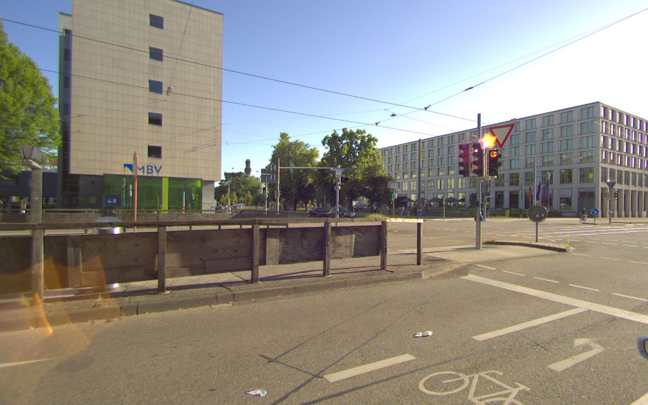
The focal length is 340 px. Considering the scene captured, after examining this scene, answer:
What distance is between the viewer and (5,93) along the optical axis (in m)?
22.3

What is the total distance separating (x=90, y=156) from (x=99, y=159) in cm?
82

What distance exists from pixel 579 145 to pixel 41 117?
293 feet

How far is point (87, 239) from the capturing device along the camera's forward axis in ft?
15.1

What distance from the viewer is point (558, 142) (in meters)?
76.1

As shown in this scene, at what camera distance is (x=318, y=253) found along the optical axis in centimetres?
650

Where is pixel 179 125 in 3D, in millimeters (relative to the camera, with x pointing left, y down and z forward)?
(15707, -8092, 37013)

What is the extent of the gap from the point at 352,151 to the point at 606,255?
5806 cm

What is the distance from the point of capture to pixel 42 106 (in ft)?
89.7

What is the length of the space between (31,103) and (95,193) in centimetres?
979

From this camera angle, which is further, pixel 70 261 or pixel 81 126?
pixel 81 126

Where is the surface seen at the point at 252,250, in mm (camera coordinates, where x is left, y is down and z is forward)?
(1209, 777, 5718)

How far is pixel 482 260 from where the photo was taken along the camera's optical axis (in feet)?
29.3

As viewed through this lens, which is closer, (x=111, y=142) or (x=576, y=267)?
(x=576, y=267)

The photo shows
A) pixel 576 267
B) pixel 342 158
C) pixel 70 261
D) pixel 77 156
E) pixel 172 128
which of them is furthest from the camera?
pixel 342 158

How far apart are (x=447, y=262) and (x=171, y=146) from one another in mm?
35098

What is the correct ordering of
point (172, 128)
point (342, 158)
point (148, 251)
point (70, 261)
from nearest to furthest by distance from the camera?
point (70, 261) → point (148, 251) → point (172, 128) → point (342, 158)

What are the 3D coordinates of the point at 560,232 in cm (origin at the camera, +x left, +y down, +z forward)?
(-1302, 160, 1867)

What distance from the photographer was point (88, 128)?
3292cm

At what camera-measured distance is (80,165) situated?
1284 inches

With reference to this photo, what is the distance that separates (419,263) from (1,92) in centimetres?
2802

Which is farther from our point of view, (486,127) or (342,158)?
(342,158)

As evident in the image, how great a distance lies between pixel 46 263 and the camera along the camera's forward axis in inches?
172
